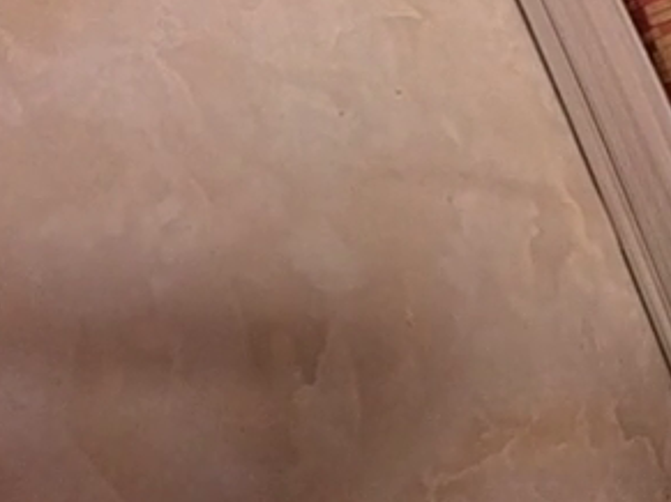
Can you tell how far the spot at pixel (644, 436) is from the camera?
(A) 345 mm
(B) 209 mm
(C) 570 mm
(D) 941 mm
(B)
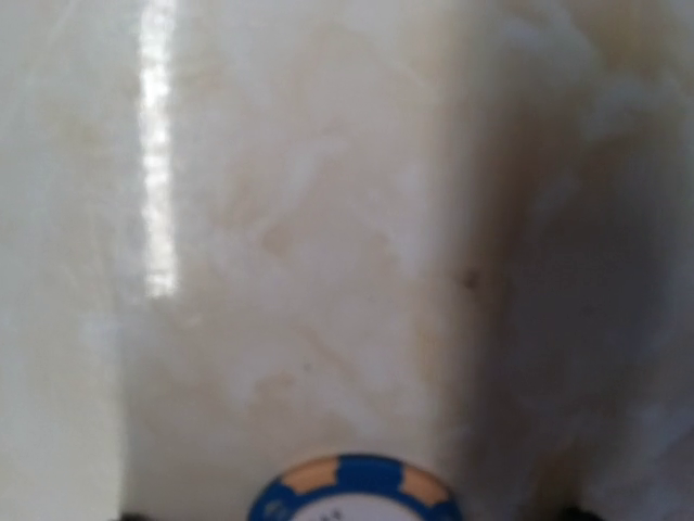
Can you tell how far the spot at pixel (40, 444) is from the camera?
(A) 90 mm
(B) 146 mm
(A)
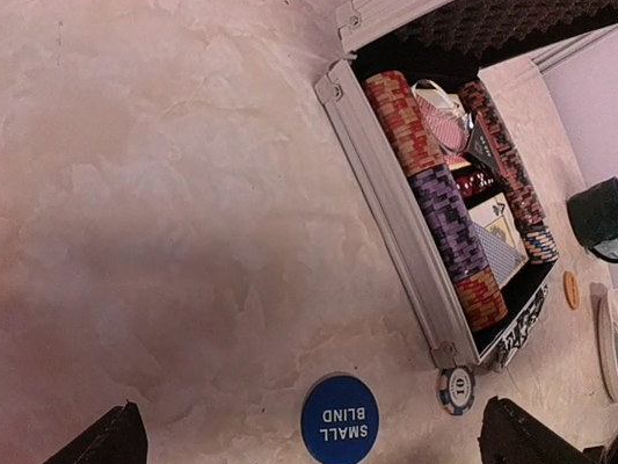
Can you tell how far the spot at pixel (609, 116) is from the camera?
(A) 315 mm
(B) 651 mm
(B)
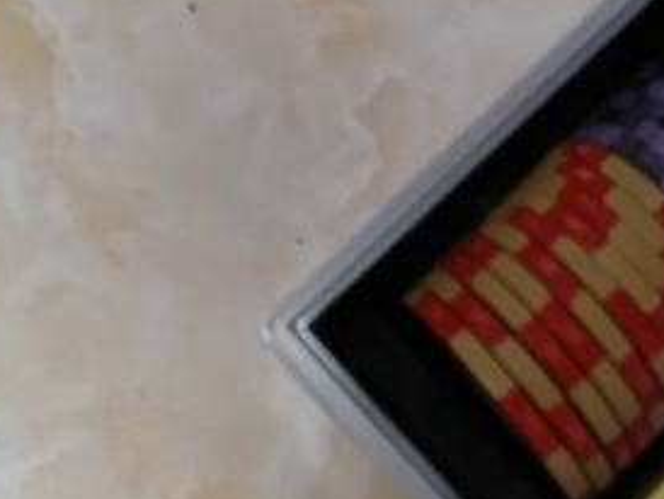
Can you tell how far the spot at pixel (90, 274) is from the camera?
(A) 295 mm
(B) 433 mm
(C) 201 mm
(C)
